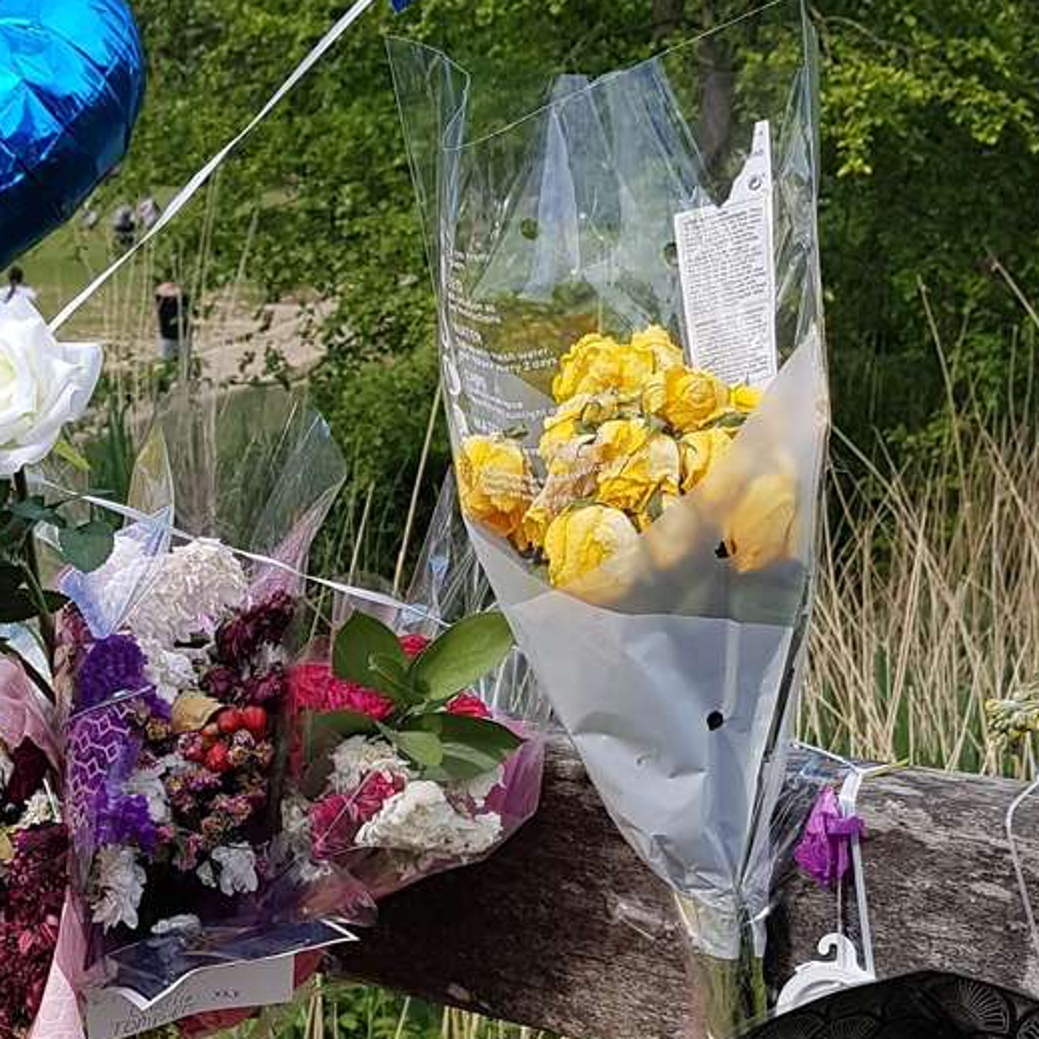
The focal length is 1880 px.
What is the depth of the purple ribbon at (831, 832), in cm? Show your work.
Opposite edges: (841, 797), (803, 878)
Physical size ≈ 5.1 cm
Size in the image = √((841 − 803)² + (878 − 797)²) = 89 px
Distance from the camera = focal length × physical size ÷ size in the image = 1880 × 5.1 ÷ 89 = 107.7 cm
